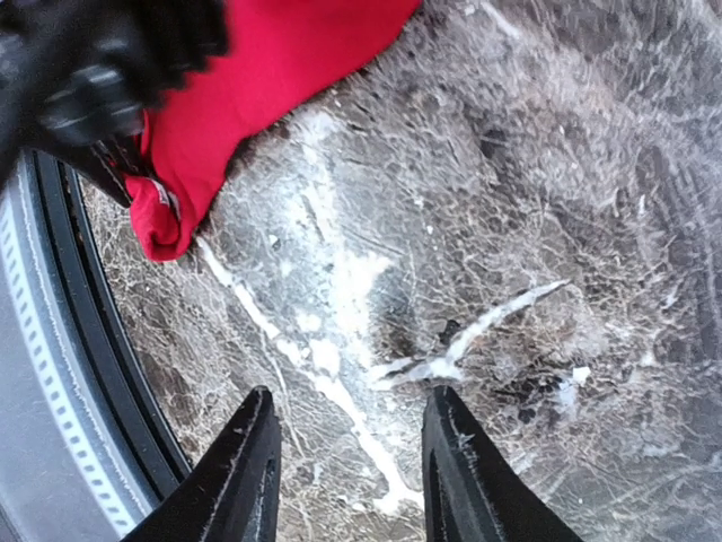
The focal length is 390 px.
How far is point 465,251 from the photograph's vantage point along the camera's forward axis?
116mm

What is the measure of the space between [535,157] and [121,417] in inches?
9.08

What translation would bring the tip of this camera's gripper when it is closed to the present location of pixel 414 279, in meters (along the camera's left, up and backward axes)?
(-0.020, 0.028, -0.041)

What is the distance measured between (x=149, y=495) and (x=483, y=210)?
230mm

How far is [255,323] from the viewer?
0.143 meters

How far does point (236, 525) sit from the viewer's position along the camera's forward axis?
50 mm

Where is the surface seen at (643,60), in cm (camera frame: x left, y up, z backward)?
(-9.7, 7.0, -8.9)

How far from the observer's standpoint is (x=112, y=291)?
17.0 centimetres

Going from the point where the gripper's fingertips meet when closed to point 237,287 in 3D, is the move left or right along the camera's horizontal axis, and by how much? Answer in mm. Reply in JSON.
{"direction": "left", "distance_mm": 44}

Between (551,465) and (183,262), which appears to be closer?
(551,465)

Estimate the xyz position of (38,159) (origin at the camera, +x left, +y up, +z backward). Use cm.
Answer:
(20.3, 7.3, -18.9)

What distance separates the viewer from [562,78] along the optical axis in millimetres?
99

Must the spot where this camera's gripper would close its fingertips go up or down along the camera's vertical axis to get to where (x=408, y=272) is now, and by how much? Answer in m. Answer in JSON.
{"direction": "up", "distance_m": 0.030}

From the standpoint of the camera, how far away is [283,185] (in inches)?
5.25

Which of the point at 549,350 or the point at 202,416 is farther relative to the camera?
the point at 202,416

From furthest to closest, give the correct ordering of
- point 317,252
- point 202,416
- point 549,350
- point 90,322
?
1. point 90,322
2. point 202,416
3. point 317,252
4. point 549,350

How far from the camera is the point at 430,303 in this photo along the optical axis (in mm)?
121

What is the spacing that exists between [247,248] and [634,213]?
0.134m

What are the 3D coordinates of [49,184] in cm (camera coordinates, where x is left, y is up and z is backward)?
(18.6, 5.4, -18.5)

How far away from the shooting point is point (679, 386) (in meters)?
0.095

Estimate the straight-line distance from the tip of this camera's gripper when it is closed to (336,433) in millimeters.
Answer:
64

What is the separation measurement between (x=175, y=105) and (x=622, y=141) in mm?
156

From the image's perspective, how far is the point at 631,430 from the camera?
0.102 metres

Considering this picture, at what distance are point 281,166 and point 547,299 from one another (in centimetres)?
10.0

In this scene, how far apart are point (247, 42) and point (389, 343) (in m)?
0.115

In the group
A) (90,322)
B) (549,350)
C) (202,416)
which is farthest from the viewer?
(90,322)

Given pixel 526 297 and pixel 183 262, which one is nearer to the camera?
pixel 526 297
